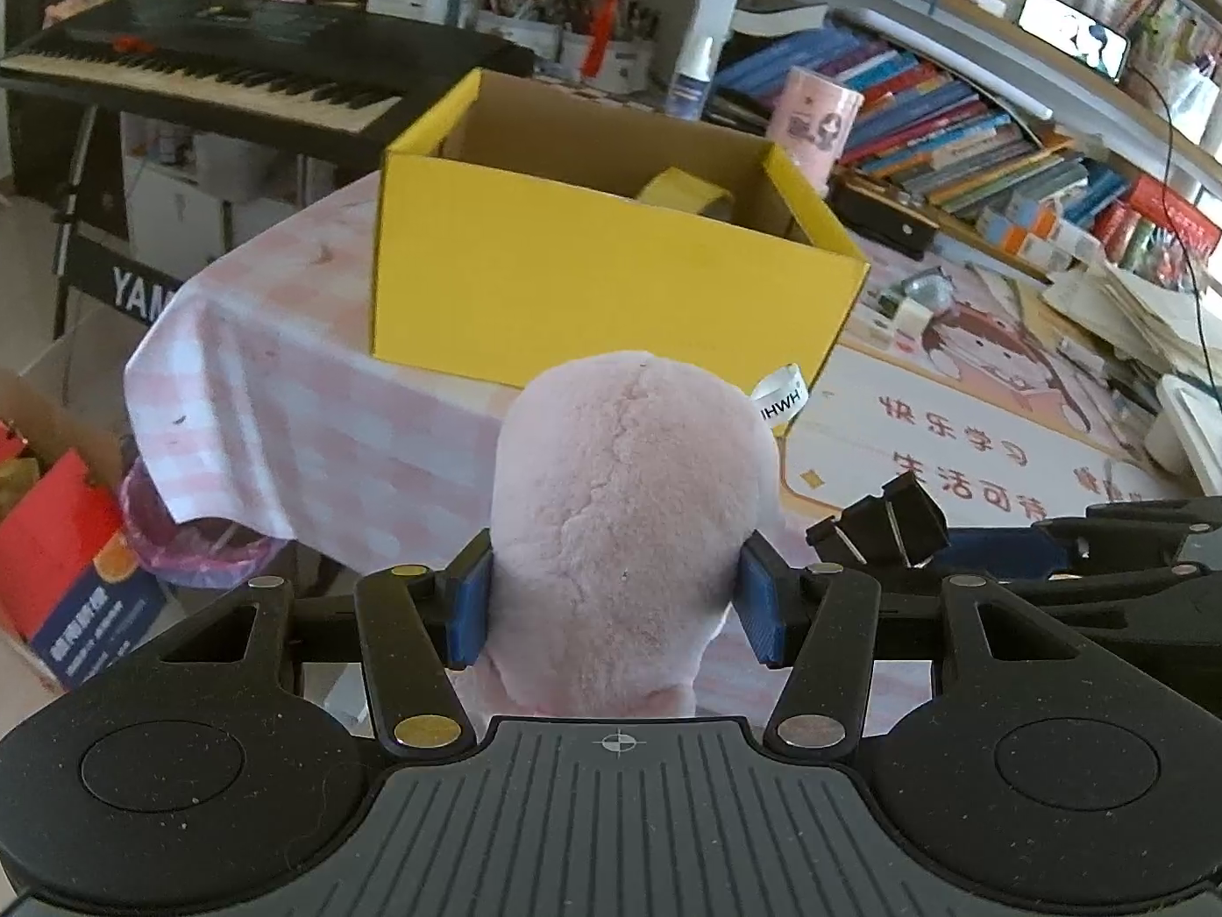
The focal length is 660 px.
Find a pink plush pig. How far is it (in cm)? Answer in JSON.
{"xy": [635, 467], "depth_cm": 12.9}
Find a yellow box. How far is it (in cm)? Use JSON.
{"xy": [519, 253], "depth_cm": 30.3}
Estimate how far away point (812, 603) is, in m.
0.101
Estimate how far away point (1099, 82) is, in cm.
62.5
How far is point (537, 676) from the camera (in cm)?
11.8
